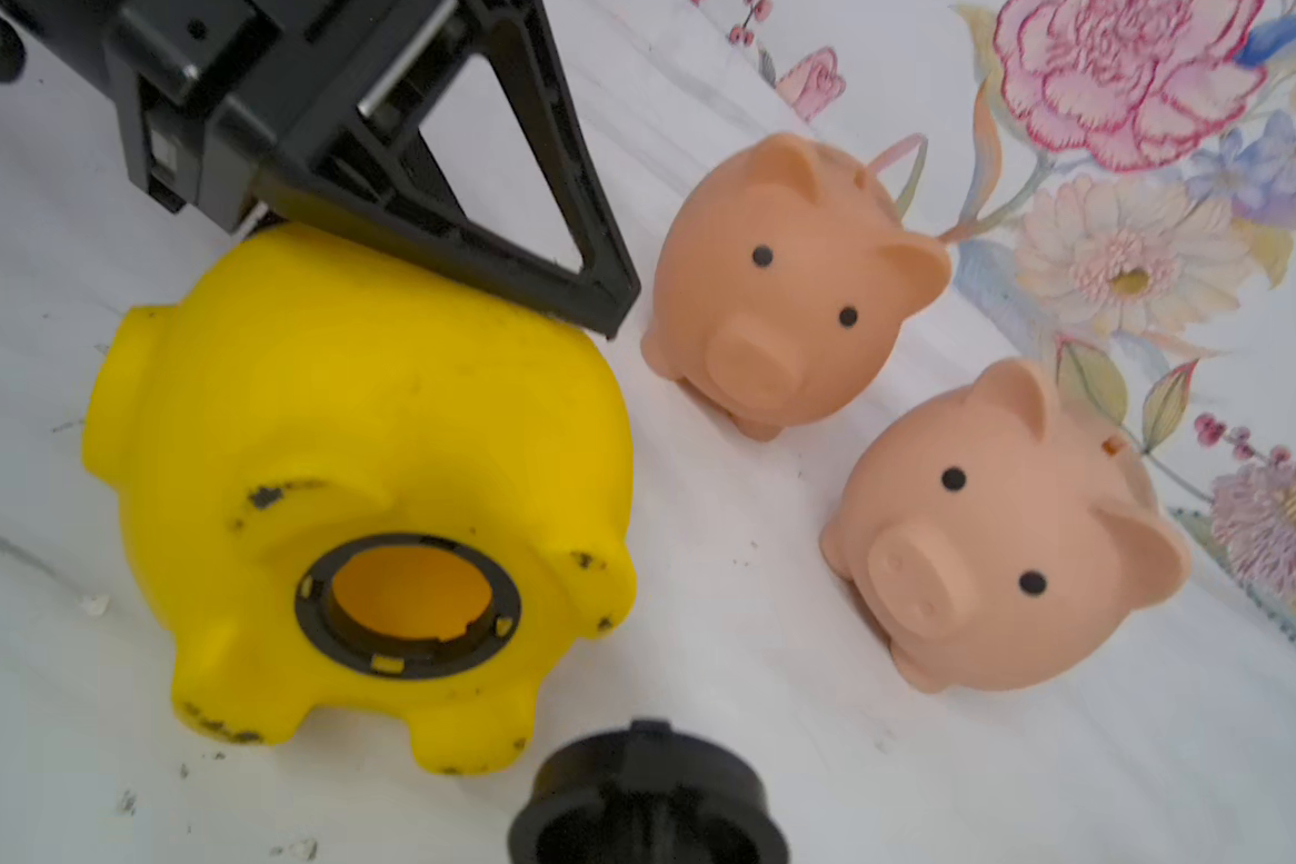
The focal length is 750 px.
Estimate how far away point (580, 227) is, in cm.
16.0
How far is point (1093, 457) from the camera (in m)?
0.243
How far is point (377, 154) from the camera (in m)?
0.125
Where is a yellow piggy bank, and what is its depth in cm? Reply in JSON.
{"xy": [359, 440], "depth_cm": 12.6}
